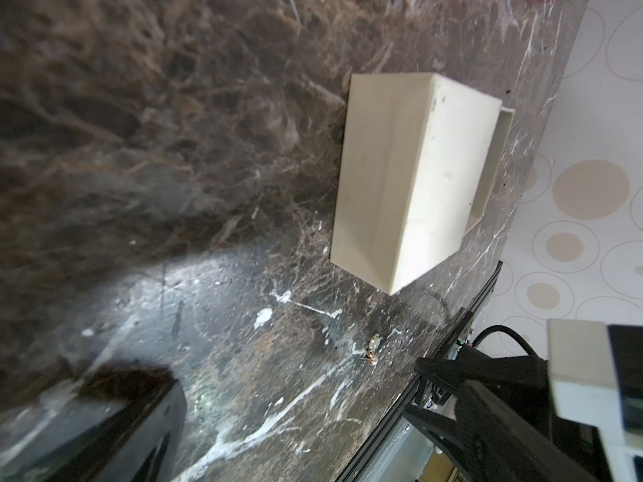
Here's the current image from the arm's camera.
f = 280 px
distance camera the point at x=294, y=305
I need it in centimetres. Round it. About 13 cm.
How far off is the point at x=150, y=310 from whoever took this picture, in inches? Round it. Somewhere near 3 in.
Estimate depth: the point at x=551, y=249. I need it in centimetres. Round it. 60 cm.
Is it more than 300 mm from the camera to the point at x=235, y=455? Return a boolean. false
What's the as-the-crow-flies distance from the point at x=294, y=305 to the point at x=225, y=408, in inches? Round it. 2 in or so.
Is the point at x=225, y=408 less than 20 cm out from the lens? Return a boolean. true
